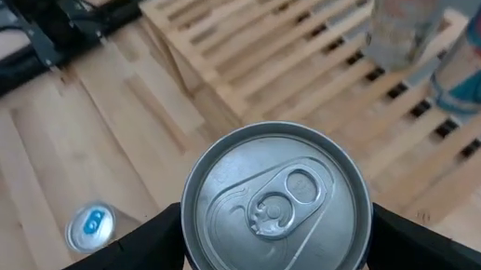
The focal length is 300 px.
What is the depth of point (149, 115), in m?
0.506
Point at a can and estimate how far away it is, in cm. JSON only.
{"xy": [276, 207], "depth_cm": 9.2}
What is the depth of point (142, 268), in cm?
6.7
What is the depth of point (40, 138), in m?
0.513
